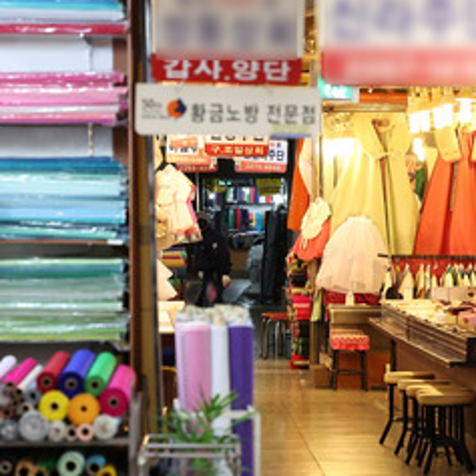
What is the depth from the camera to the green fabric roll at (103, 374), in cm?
435.9
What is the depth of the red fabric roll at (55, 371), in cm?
432.4
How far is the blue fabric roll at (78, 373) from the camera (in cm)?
432.8
